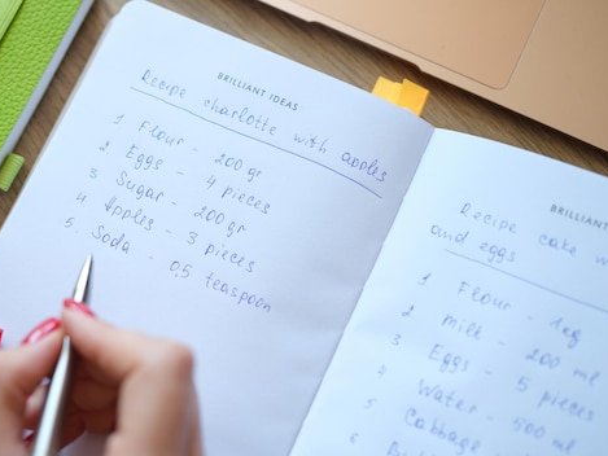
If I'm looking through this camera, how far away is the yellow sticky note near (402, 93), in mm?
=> 425
